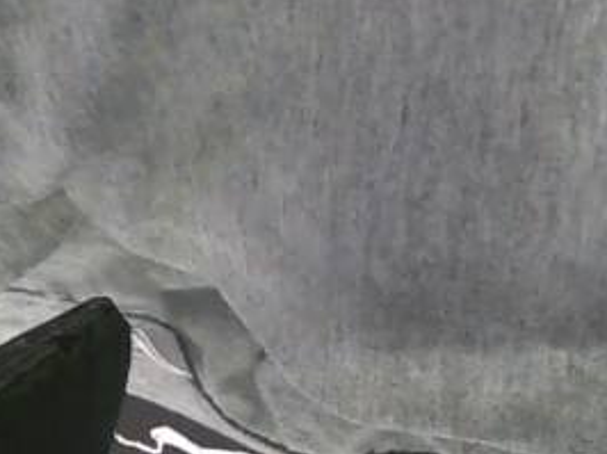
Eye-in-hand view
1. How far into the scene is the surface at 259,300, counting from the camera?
It's 164mm away.
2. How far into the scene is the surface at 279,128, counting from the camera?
It's 148mm away.
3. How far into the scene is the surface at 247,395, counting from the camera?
It's 191mm away.
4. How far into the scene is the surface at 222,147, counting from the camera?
It's 156mm away.
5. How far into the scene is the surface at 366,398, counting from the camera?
It's 162mm away.
